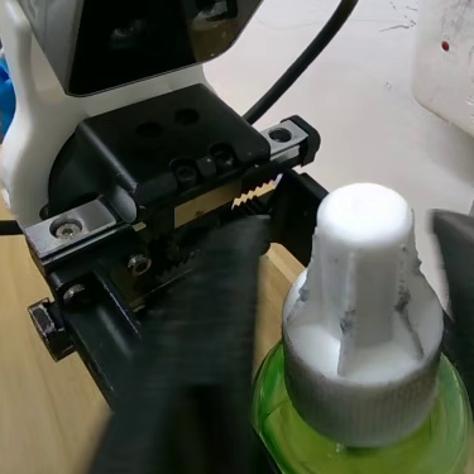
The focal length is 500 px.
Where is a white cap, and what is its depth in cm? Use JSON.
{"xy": [362, 316], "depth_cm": 7.5}
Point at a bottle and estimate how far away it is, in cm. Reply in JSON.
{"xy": [362, 398], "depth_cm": 7.8}
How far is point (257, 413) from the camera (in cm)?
9.3
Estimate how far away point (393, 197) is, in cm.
7.8
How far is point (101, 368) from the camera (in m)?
0.103
